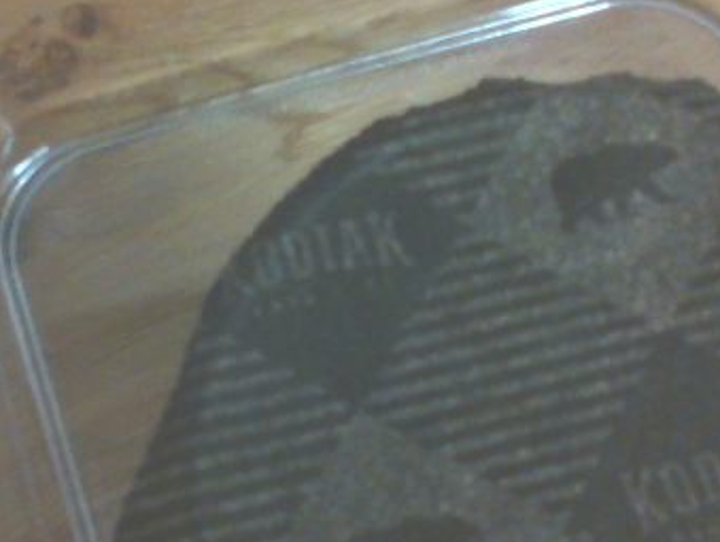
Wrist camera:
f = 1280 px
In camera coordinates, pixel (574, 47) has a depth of 26.8 centimetres.
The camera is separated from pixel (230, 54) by 26.3 centimetres.
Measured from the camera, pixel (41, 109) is 25.5 centimetres away.
